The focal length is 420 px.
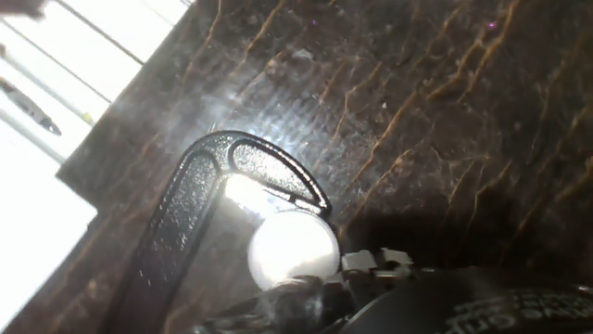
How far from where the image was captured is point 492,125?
0.384m

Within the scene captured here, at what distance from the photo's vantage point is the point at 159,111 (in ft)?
1.258

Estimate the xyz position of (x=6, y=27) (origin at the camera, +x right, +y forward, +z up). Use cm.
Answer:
(-27.5, 38.7, 13.2)

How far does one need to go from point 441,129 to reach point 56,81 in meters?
0.355

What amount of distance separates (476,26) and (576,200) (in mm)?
183

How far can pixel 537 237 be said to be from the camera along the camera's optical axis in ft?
1.247

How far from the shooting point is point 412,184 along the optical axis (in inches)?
15.01

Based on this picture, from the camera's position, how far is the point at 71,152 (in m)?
0.382

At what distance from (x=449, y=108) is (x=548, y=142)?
9.4 cm

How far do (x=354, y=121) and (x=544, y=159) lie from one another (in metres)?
0.176

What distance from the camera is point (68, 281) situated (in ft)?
1.233

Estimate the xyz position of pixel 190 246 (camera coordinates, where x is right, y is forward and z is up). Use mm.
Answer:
(-99, 369, -67)

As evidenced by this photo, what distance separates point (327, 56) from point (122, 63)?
0.188 m

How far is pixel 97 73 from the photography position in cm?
38.6

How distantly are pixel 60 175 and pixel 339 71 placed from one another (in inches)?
10.62

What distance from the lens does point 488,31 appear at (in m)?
0.388

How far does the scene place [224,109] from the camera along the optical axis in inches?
15.10

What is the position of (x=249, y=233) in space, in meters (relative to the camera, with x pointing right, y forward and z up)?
(-0.048, 0.379, -0.057)
